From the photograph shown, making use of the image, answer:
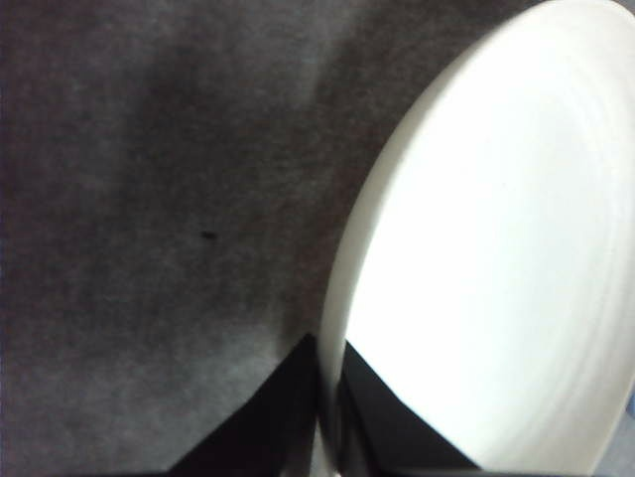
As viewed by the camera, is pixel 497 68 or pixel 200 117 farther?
pixel 497 68

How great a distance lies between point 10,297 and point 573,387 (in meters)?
0.232

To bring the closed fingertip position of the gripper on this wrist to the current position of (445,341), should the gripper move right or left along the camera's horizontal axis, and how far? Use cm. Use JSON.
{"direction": "right", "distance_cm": 4.3}

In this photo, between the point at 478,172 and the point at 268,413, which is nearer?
the point at 268,413

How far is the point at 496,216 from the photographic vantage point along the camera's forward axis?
0.524ft

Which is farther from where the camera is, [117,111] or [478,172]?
[478,172]

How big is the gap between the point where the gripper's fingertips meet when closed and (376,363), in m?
0.023

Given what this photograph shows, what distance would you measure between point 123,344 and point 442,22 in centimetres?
13.7

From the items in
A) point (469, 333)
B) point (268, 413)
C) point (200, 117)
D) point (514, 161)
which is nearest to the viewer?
point (268, 413)

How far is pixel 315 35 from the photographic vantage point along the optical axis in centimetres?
12.3

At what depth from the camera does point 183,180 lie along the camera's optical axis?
0.367ft

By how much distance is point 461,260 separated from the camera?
158mm

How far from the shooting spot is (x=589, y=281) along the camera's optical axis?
0.216m

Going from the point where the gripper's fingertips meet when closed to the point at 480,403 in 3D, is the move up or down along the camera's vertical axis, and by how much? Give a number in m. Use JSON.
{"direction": "down", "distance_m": 0.042}

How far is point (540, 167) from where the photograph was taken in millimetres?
167

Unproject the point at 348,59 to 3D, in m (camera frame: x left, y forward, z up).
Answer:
(-0.007, 0.131, 0.052)

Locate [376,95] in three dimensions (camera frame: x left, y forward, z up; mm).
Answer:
(-16, 141, 45)

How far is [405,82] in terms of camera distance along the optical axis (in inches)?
5.78

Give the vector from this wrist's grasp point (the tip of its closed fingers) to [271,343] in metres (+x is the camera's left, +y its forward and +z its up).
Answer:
(0.018, 0.017, -0.003)

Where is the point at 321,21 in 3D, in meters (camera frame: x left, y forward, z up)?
(0.001, 0.124, 0.059)

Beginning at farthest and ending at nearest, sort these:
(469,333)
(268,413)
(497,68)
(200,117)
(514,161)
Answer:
1. (469,333)
2. (514,161)
3. (497,68)
4. (200,117)
5. (268,413)

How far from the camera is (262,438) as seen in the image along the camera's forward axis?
75mm

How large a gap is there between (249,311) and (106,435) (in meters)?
0.048

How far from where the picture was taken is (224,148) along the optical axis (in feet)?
0.380

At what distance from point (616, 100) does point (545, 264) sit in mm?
71

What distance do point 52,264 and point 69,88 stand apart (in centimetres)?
3.8

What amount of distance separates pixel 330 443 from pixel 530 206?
0.396 ft
